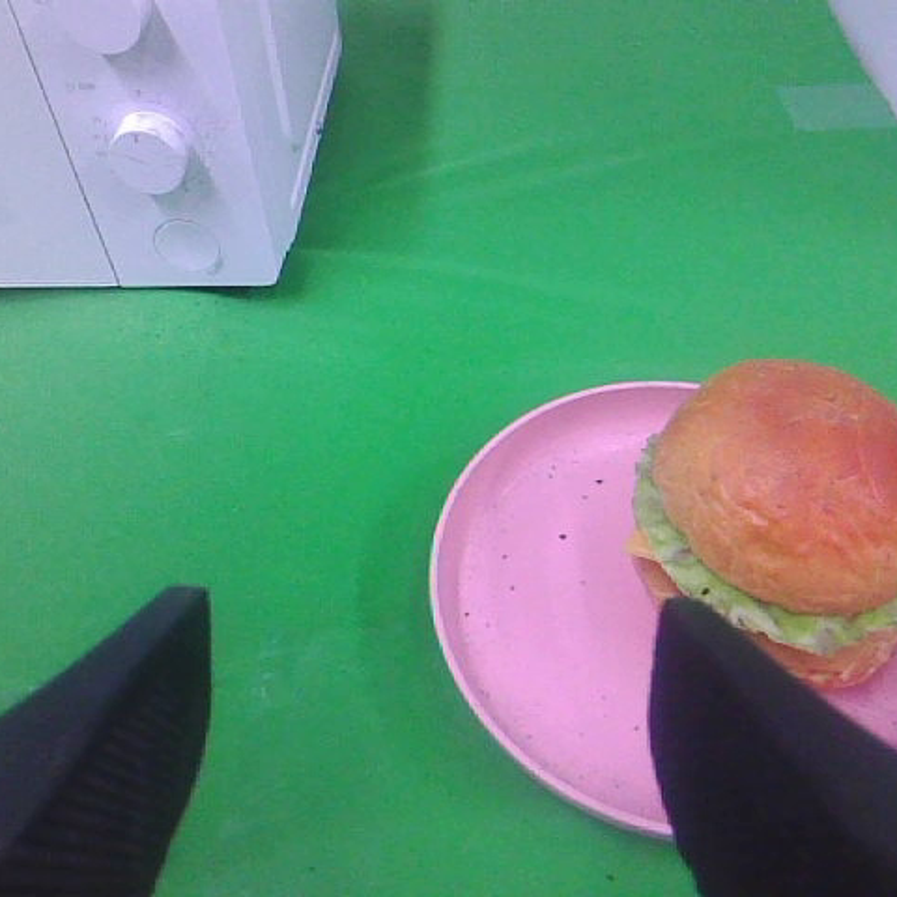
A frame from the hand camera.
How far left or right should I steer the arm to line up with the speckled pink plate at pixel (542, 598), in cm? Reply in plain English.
I need to move sideways to line up with the speckled pink plate at pixel (542, 598), and the move is 5.0 cm right.
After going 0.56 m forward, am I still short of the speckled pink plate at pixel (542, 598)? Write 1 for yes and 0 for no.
0
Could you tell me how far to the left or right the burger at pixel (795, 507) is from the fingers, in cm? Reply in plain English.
The TCP must translate sideways to align with the burger at pixel (795, 507), by 12.5 cm right.
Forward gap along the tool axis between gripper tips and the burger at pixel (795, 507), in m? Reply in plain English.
The forward distance from the fingertips along the gripper's axis to the burger at pixel (795, 507) is 0.184 m.
